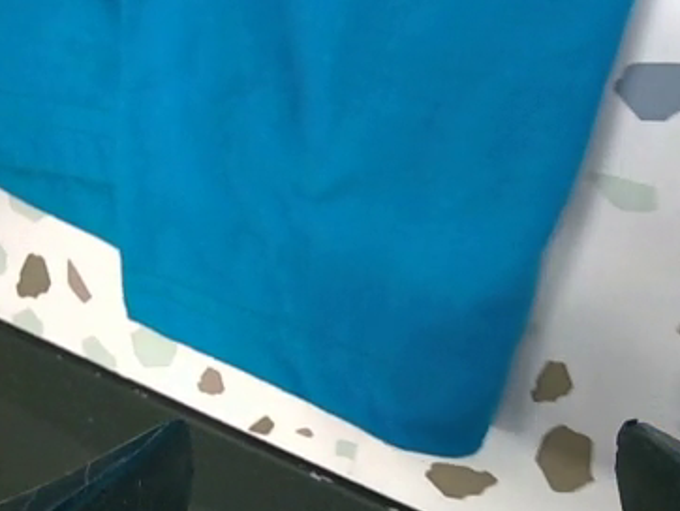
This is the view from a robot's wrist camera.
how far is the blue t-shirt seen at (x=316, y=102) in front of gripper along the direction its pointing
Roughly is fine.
approx. 7 centimetres

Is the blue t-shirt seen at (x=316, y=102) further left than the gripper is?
yes

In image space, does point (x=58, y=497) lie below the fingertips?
yes

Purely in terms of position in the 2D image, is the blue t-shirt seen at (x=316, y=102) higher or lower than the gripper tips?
higher

